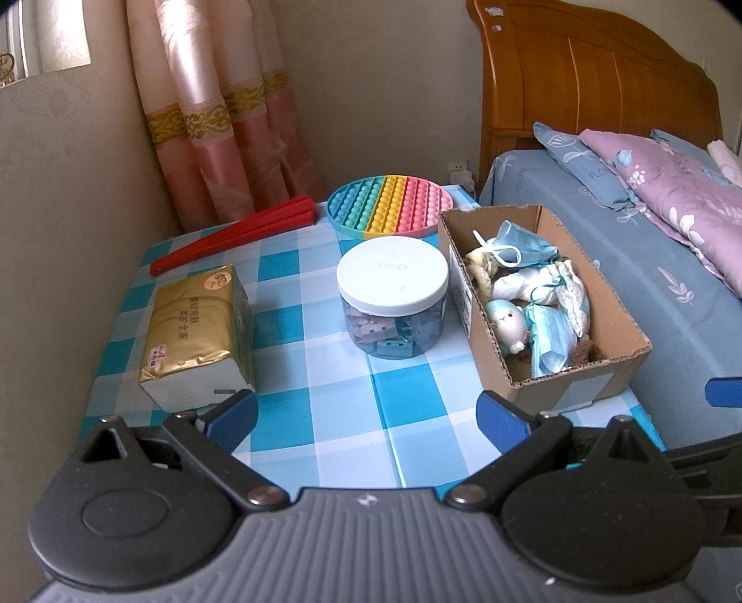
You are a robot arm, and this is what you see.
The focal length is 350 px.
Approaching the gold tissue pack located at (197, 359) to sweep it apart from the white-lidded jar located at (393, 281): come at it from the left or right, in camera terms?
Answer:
right
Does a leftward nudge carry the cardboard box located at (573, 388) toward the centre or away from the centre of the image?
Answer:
toward the centre
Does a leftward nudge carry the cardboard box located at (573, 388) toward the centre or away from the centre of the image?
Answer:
toward the centre
